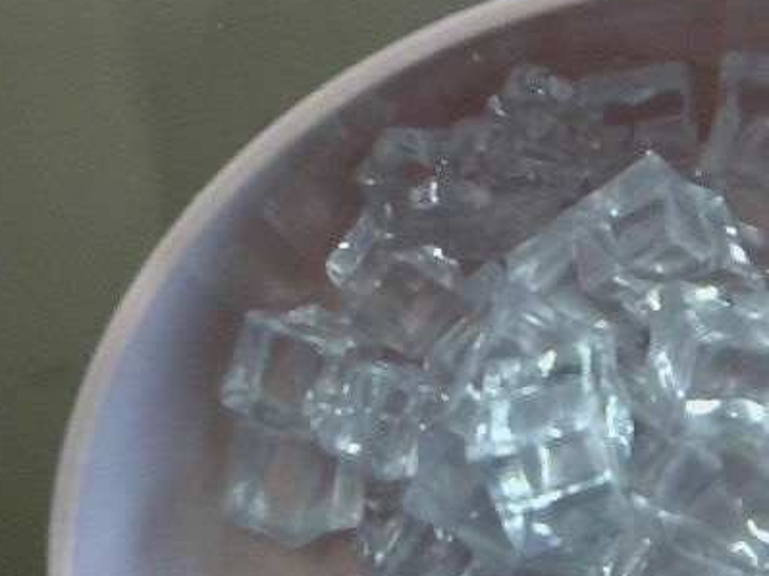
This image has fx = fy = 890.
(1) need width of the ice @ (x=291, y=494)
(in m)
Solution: about 0.029 m
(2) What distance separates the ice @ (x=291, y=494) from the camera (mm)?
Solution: about 185 mm
